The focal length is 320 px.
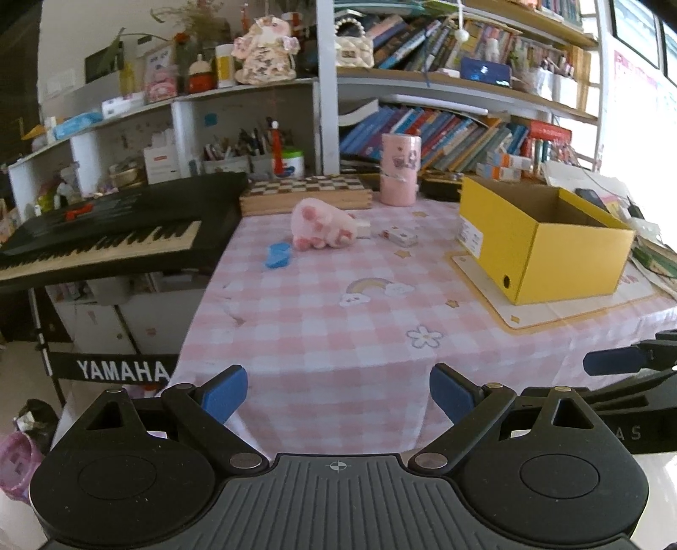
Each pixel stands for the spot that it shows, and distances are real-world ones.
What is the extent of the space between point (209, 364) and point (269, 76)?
65.1 centimetres

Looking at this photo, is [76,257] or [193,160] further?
[193,160]

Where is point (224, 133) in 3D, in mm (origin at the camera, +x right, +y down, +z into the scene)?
(-383, -525, 901)

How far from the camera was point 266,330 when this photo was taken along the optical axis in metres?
0.34

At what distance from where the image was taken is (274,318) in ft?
1.19

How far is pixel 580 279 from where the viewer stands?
356 millimetres

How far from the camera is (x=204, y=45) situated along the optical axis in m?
0.62

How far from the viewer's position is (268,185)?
704mm

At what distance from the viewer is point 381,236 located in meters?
0.55

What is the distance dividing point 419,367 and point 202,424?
268 mm

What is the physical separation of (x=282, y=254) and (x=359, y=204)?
0.27 meters

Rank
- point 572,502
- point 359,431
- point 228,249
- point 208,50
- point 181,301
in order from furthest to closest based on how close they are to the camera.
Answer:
1. point 181,301
2. point 208,50
3. point 228,249
4. point 359,431
5. point 572,502

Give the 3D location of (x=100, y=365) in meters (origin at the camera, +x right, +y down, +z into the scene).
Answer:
(-0.771, 0.237, 0.783)

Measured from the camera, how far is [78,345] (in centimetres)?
102.4

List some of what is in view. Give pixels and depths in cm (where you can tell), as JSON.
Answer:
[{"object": "keyboard", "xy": [102, 237], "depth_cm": 57.5}, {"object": "black band", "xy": [123, 371]}]

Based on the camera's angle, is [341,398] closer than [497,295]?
Yes

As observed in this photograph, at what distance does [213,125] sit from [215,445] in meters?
1.09

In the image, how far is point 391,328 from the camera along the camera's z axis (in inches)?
13.53
